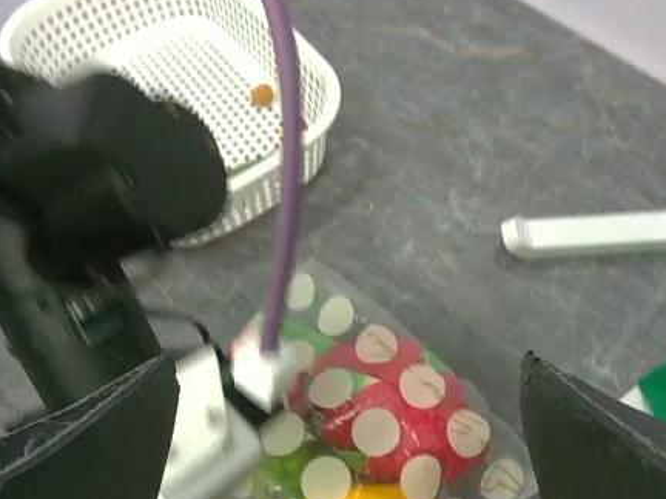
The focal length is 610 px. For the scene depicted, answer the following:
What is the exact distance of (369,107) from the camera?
64.3 cm

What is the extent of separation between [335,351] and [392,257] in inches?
6.30

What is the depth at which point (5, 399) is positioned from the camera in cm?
50.6

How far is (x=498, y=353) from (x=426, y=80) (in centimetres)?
31.8

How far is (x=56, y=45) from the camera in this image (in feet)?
2.223

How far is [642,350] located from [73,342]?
1.379 feet

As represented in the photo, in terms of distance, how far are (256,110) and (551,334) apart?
0.375 meters

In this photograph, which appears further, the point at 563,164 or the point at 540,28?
the point at 540,28

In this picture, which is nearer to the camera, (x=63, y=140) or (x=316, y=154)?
(x=63, y=140)

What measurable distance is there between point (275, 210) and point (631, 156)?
34.6cm

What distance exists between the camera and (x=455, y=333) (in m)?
0.495

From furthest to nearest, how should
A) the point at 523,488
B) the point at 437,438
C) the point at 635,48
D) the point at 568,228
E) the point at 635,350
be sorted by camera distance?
the point at 635,48 > the point at 568,228 > the point at 635,350 > the point at 523,488 > the point at 437,438

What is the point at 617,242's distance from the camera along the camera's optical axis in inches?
19.80

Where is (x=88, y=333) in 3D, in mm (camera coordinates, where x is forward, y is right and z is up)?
(251, -101, -35)

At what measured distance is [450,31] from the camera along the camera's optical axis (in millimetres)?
693

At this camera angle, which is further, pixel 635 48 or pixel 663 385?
pixel 635 48

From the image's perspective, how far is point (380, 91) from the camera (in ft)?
2.140

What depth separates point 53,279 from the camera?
0.819ft

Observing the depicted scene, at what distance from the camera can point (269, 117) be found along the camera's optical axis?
0.641 metres

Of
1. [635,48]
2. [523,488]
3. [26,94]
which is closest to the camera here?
[26,94]

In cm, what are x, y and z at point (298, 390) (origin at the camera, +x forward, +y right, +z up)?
(38.2, -2.2, -9.0)

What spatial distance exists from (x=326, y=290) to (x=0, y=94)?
0.263 meters

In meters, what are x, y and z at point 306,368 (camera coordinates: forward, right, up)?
(0.395, -0.018, -0.079)
